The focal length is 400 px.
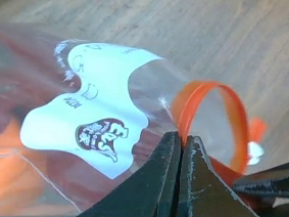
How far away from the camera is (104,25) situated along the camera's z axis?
15.70 inches

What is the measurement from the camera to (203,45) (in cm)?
41.7

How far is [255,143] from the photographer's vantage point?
1.383 feet

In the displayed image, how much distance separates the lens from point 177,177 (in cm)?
10.4

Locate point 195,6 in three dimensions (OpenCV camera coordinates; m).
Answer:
(0.055, -0.109, 0.418)

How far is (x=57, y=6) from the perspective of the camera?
39.1 cm

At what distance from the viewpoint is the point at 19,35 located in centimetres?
37.0

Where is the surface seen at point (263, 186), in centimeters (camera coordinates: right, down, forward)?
(4.6, 3.0, 15.2)

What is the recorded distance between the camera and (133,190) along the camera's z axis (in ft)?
0.31

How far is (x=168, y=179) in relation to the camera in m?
0.10

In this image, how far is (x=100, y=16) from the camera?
0.40 meters

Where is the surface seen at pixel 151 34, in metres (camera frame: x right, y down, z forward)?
(0.008, -0.076, 0.407)
